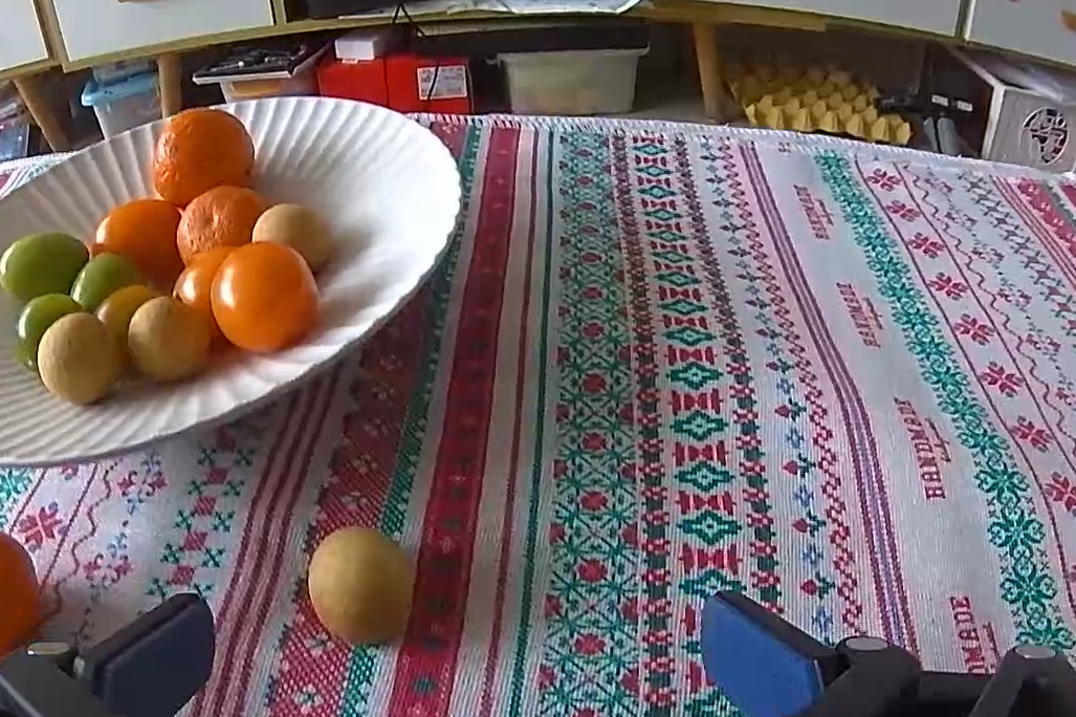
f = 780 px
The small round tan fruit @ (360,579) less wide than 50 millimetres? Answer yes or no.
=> Yes.
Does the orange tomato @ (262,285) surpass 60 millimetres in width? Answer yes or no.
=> No.
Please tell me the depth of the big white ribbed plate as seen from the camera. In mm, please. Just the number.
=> 270
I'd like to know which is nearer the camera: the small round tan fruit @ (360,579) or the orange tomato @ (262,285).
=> small round tan fruit
